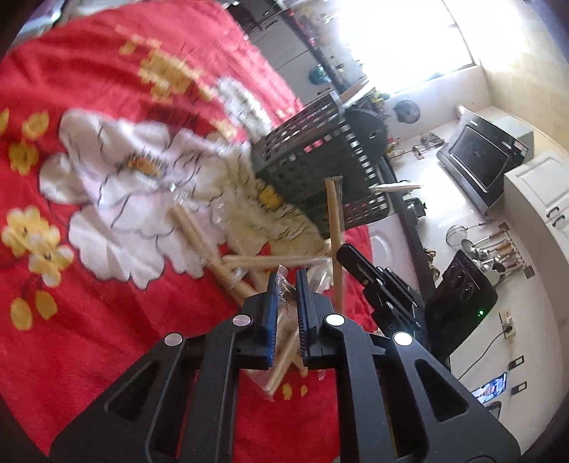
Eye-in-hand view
Check if the basket located at (313, 167) is closer to camera than the surface at (301, 213). Return JSON.
Answer: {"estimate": true}
Can you tell me whether the surface at (403, 242) or the surface at (351, 234) is closer to the camera? Return JSON.
Answer: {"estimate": "surface at (351, 234)"}
depth of the surface at (357, 311)
Give it in mm. Return JSON.
Answer: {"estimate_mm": 375}
does the surface at (246, 253) sit closer to the lens than the surface at (418, 168) does
Return JSON.
Answer: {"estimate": true}
